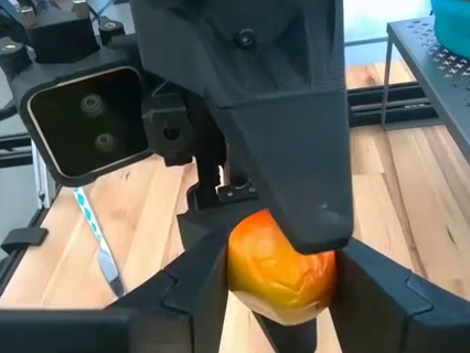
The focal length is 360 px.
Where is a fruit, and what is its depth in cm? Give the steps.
Pixel: (278, 267)
Edge pixels: (228, 241), (329, 302)
Apparent span = √((329 - 228)² + (302 - 241)²) = 118 px
Real span ≈ 2.8 cm
Distance from the camera = focal length × real span / apparent span = 360 × 2.8 / 118 = 8.5 cm
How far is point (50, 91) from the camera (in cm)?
12.1
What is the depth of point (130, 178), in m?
0.538
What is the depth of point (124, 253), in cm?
43.7
